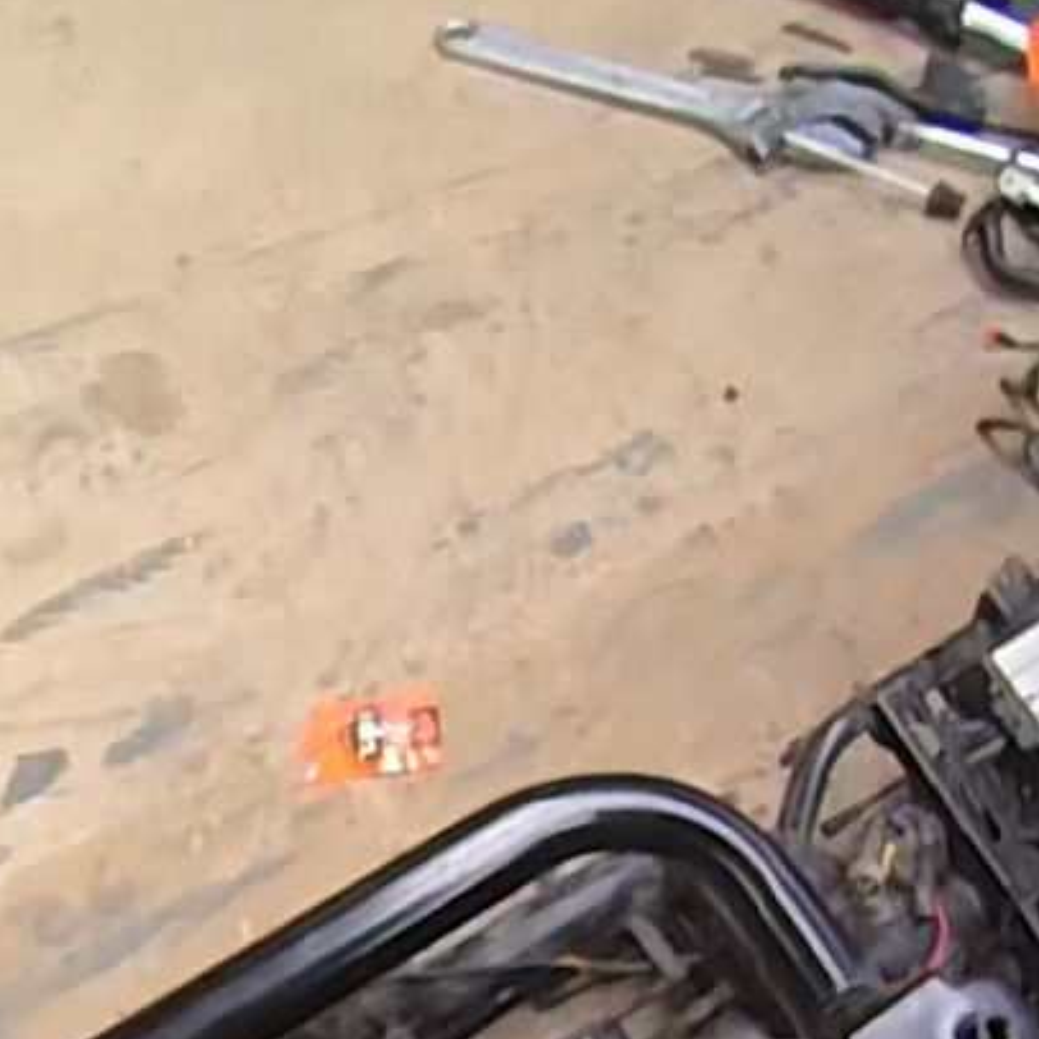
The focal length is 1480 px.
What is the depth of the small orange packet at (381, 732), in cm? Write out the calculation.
Endpoints: (298, 748), (442, 727)
Actual size ~ 8.1 cm
Size in the image = sqrt((442 - 298)**2 + (748 - 727)**2) = 146 px
Depth = focal length * actual size / size in the image = 1480 * 8.1 / 146 = 82.1 cm
